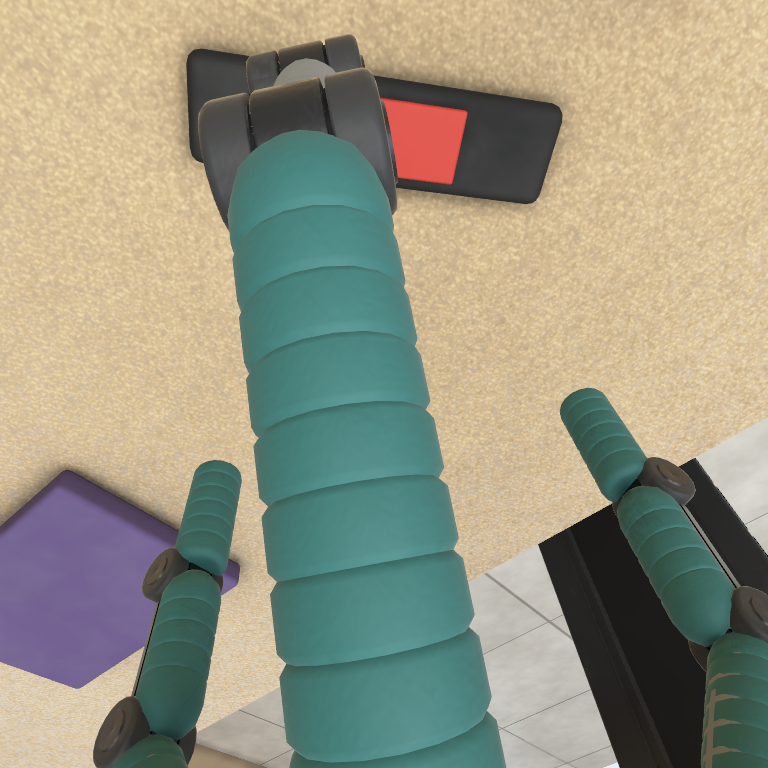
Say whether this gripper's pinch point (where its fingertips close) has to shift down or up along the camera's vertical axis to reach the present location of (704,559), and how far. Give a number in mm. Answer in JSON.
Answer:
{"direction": "down", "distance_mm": 50}

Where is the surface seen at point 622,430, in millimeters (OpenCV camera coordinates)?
(70, 14, 173)

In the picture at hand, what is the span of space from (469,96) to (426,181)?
0.043 meters

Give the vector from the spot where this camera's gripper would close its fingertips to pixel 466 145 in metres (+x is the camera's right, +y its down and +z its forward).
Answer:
(0.042, -0.108, 0.112)

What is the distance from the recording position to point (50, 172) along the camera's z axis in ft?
0.958

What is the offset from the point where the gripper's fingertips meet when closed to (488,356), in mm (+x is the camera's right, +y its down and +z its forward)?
(70, -8, 206)

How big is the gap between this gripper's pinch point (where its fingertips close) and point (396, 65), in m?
0.174

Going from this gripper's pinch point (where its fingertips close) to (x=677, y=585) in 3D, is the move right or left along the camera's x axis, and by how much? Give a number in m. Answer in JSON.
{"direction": "right", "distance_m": 0.069}

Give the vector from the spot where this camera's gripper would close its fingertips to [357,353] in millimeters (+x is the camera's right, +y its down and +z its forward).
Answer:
(0, 7, -130)

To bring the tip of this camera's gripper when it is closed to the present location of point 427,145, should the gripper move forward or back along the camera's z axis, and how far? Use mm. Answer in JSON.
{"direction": "forward", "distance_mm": 108}

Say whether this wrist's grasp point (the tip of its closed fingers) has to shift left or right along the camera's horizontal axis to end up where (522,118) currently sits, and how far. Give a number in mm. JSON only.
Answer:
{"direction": "right", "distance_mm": 69}

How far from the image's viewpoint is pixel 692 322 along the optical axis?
0.380m

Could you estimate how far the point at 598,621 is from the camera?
0.762 meters

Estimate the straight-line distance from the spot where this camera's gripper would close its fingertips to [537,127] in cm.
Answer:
17.7

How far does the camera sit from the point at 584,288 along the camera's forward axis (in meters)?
0.358

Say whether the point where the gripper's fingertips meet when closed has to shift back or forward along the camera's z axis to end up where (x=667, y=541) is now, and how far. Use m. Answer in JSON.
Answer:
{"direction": "back", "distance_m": 0.034}

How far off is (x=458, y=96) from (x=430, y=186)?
0.141 ft

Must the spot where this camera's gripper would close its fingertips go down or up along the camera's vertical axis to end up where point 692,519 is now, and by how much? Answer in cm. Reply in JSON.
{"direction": "down", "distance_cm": 4.5}

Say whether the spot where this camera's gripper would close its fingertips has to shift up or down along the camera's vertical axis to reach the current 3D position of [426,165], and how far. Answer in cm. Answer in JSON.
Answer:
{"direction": "up", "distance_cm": 9.8}

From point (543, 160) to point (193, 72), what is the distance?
171 millimetres
